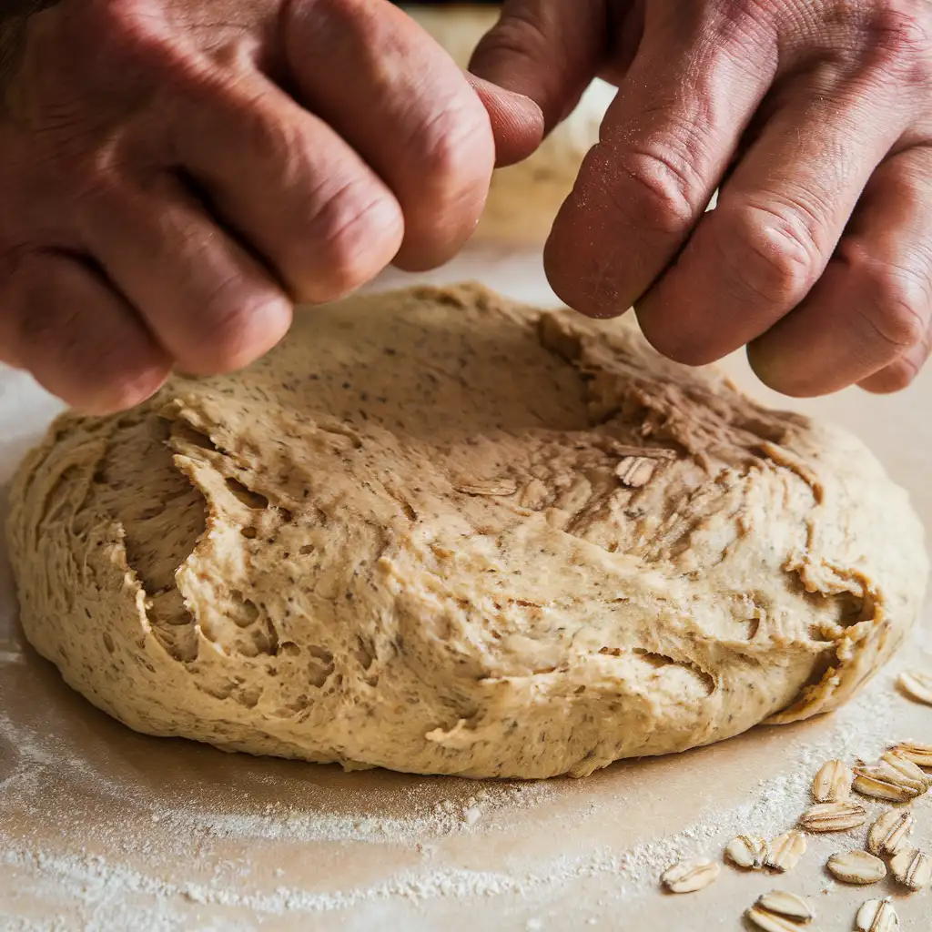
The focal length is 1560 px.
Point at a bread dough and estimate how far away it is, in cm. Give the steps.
Location: (459, 546)
Opposite edges: (8, 533), (922, 552)
Size in the image = √((922 - 8)² + (552 - 533)²) = 914 px
Physical size ≈ 21.5 cm
Depth = focal length · physical size / size in the image = 1560 · 21.5 / 914 = 36.7 cm
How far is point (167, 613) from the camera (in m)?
0.354
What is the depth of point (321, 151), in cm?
29.3
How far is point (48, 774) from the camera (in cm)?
36.3
